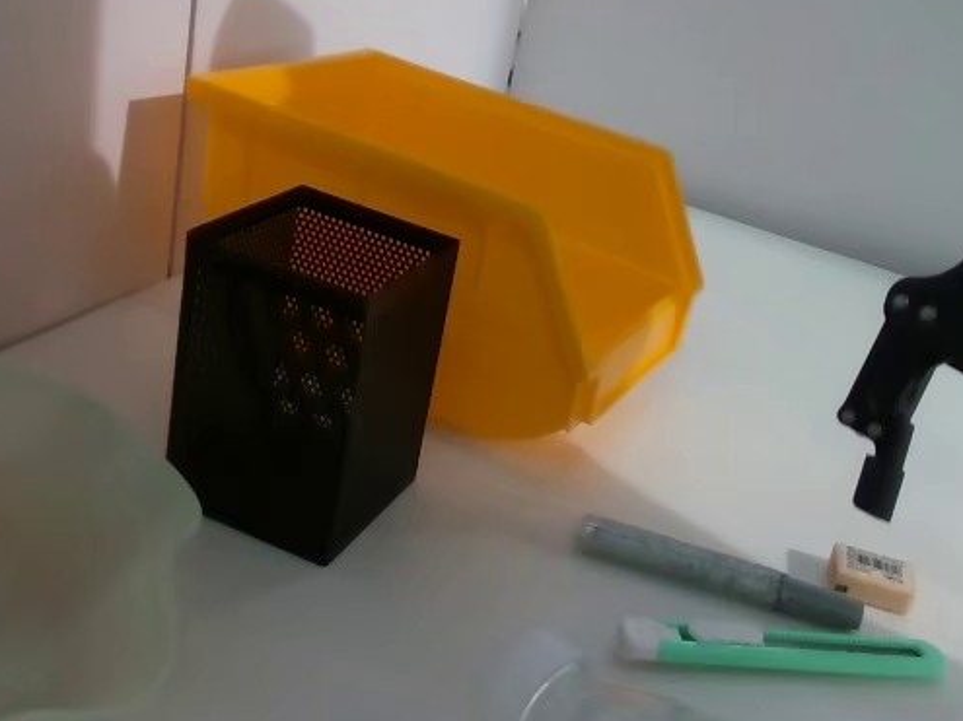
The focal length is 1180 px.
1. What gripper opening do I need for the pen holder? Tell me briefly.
Roughly 9.8 cm.
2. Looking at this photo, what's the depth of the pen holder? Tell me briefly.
About 40.4 cm from the camera.
